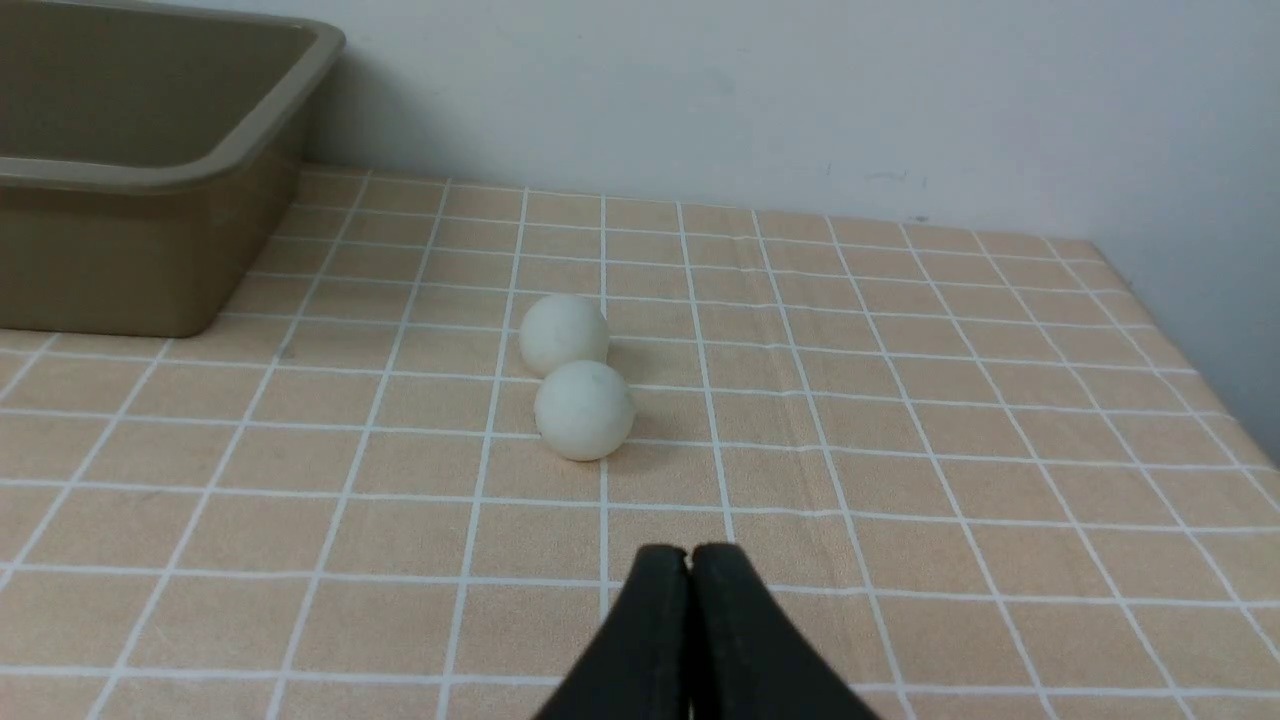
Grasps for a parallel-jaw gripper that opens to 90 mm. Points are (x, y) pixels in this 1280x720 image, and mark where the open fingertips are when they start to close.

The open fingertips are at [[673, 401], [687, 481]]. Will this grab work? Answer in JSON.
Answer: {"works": false, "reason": "misses"}

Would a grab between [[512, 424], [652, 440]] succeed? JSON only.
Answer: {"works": true}

